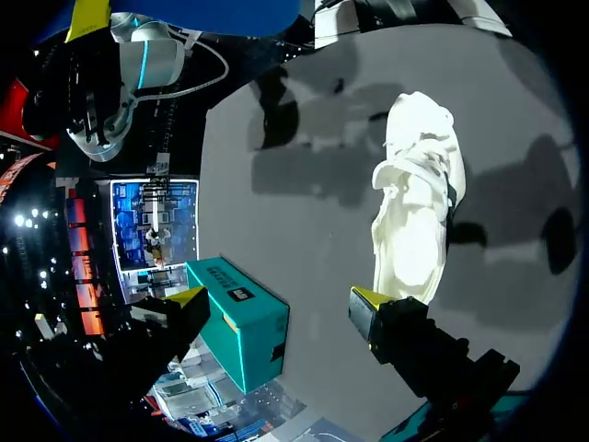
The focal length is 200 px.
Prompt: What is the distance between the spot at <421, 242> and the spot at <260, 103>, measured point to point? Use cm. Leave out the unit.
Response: 50.4

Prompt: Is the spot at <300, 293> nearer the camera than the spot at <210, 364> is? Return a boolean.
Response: True

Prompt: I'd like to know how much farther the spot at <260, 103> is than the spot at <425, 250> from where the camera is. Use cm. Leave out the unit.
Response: 27.9

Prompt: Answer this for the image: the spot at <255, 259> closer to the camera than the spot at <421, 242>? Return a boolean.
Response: False

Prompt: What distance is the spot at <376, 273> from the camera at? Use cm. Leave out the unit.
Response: 19.3

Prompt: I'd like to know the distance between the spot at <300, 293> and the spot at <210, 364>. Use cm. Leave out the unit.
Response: 621.3

